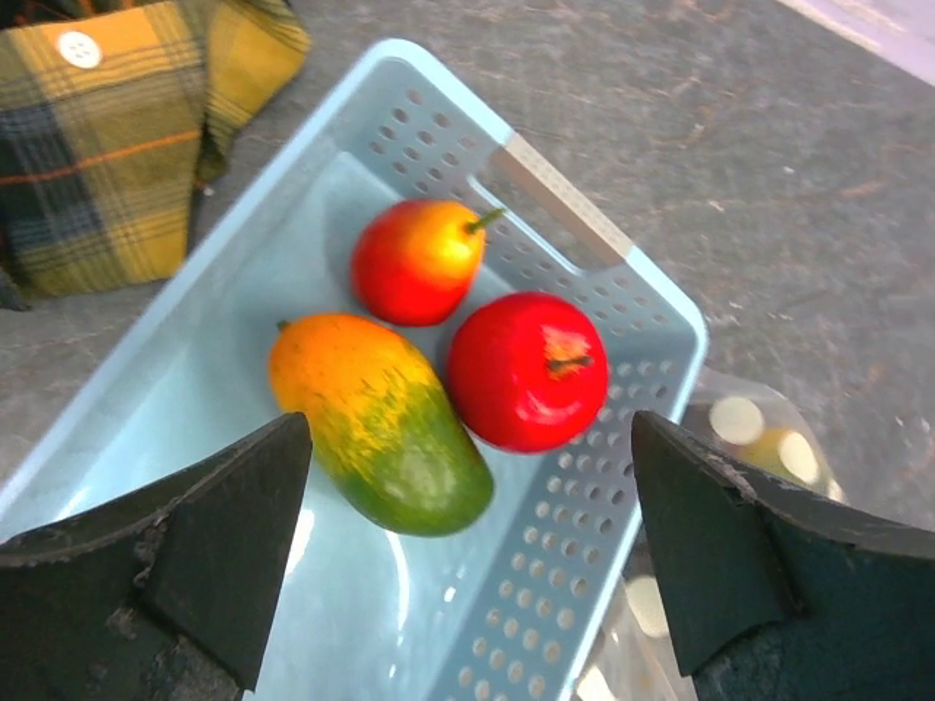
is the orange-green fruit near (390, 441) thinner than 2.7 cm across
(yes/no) no
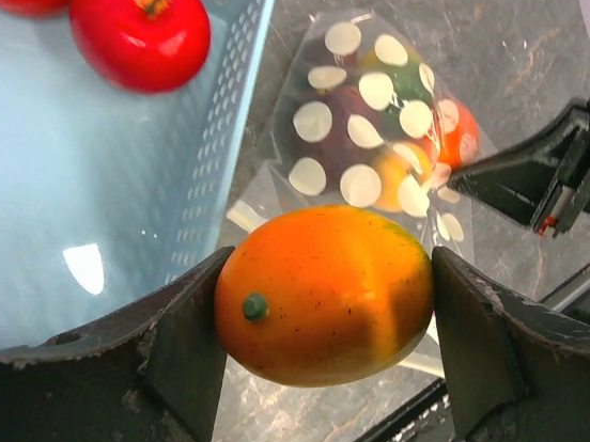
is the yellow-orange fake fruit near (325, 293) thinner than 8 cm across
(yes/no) yes
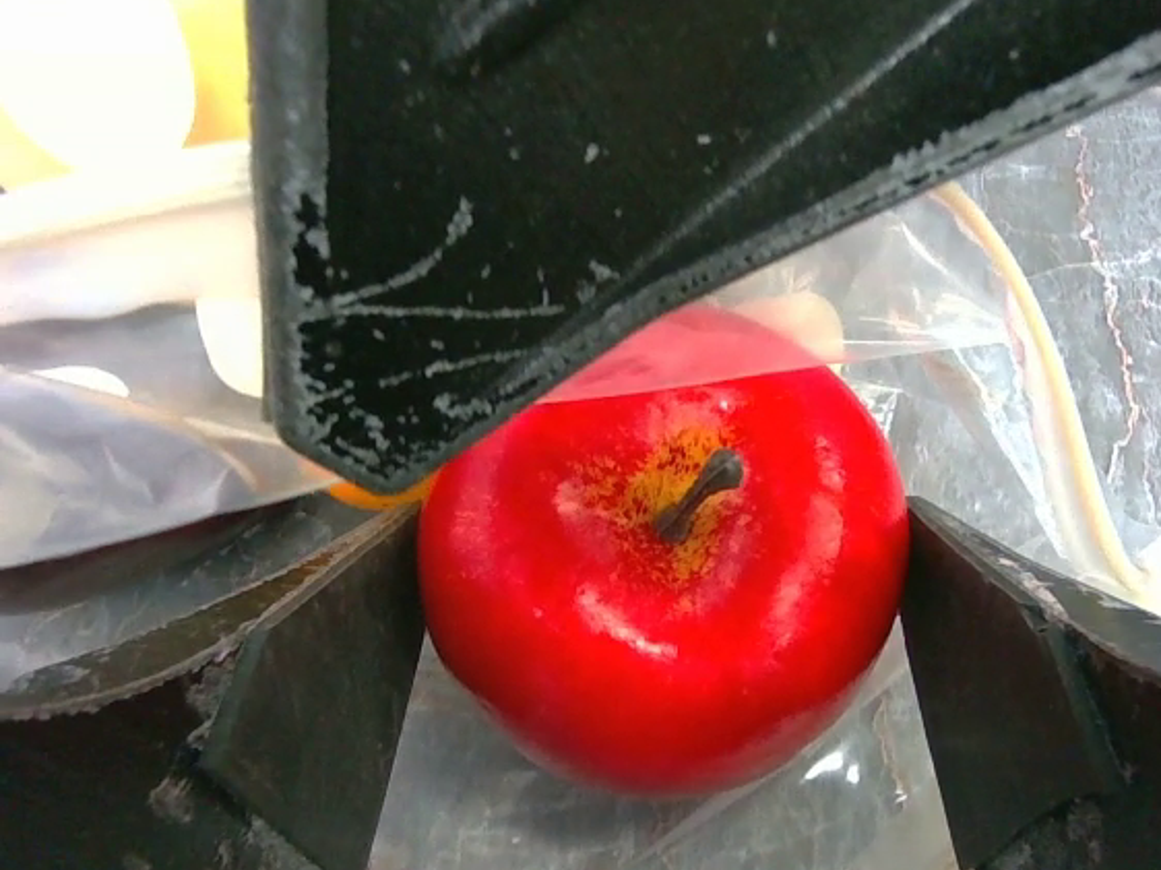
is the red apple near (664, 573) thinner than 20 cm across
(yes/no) yes
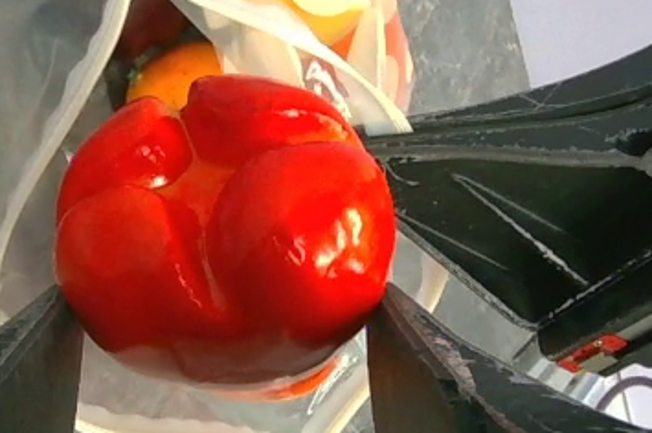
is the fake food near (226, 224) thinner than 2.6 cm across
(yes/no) no
